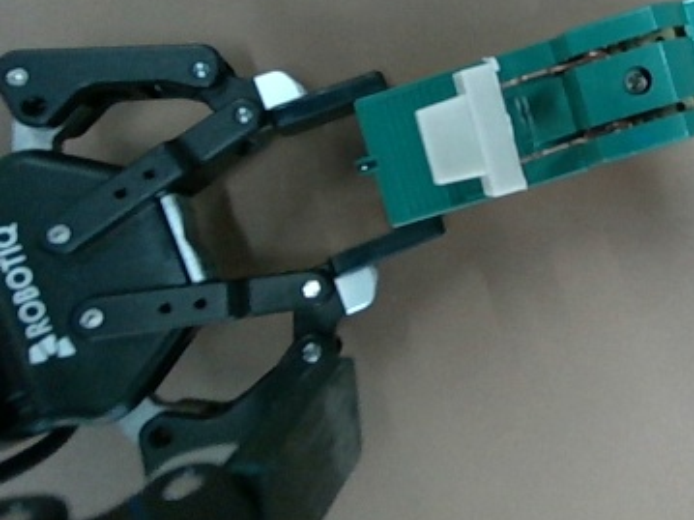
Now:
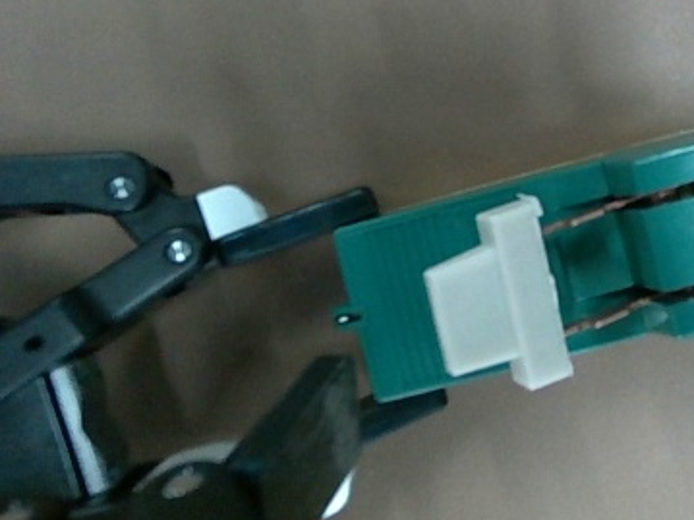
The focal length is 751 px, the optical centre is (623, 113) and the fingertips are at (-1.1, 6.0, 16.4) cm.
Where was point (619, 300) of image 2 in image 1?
[564, 141]
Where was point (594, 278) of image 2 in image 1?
[547, 128]
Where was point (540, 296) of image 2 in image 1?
[499, 129]
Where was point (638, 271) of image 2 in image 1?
[577, 118]
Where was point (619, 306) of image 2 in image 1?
[562, 142]
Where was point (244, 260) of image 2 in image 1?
[290, 125]
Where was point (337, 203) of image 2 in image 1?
[357, 83]
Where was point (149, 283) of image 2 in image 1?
[224, 137]
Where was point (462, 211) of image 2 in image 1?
[448, 79]
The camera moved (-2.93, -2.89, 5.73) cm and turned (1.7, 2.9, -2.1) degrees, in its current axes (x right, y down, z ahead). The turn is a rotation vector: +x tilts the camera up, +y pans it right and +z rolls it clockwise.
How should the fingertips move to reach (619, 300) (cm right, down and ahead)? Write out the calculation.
Match in image 1: (564, 141)
Lens distortion: small
Without the rotation = (564, 141) rotated by (-1.7, -2.9, 2.1) degrees = (524, 161)
Disparity in y = 161 − 300 = -139 px
Pixels from centre = 161 − 113 = 48 px
Depth = (focal length × move down − pixels from centre × move ahead) / disparity = (751 × (-2.89) − 48 × 5.73) / (-139) = (-2170.39 − 275.04) / (-139) = -2445.43 / (-139) = 17.6 cm
Right of the camera = (x − centre x) × depth / focal length = (619 − 623) × 17.6 / 751 = -0.1 cm
Down from the camera = (y − centre y) × depth / focal length = (300 − 113) × 17.6 / 751 = 4.4 cm
From the fingertips = (right, down, depth) − fingertips = (-0.1, 4.4, 17.6) − (-1.1, 6.0, 16.4) = (1.0, -1.6, 1.2) cm
Between the fingers? maybe
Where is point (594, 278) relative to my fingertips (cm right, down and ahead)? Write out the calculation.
Match in image 1: (547, 128)
Lens distortion: small
Without the rotation = (547, 128) rotated by (-1.7, -2.9, 2.1) degrees = (507, 147)
Disparity in y = 147 − 278 = -131 px
Pixels from centre = 147 − 113 = 34 px
Depth = (focal length × move down − pixels from centre × move ahead) / disparity = (751 × (-2.89) − 34 × 5.73) / (-131) = (-2170.39 − 194.82) / (-131) = -2365.21 / (-131) = 18.1 cm
Right of the camera = (x − centre x) × depth / focal length = (594 − 623) × 18.1 / 751 = -0.7 cm
Down from the camera = (y − centre y) × depth / focal length = (278 − 113) × 18.1 / 751 = 4.0 cm
From the fingertips = (right, down, depth) − fingertips = (-0.7, 4.0, 18.1) − (-1.1, 6.0, 16.4) = (0.4, -2.0, 1.7) cm
Between the fingers? no
